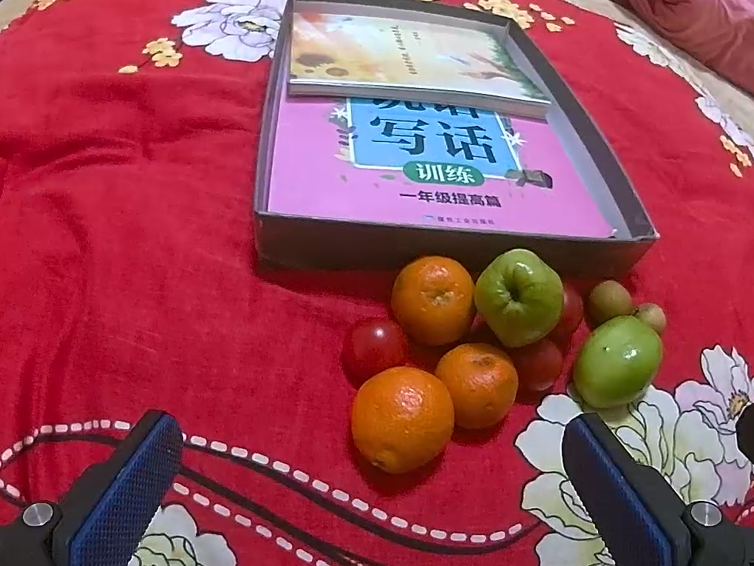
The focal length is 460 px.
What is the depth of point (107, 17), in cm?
33.6
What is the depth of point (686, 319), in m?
0.24
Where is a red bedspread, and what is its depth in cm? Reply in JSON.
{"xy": [50, 270], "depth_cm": 19.7}
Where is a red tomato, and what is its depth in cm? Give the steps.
Position in the image: (375, 347)
Opposite edges: (342, 362), (403, 332)
Span in the image = √((403 - 342)² + (362 - 332)²) = 68 px
Real span ≈ 3.0 cm
Depth = focal length × real span / span in the image = 460 × 3.0 / 68 = 20.3 cm
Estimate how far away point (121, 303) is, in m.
0.19
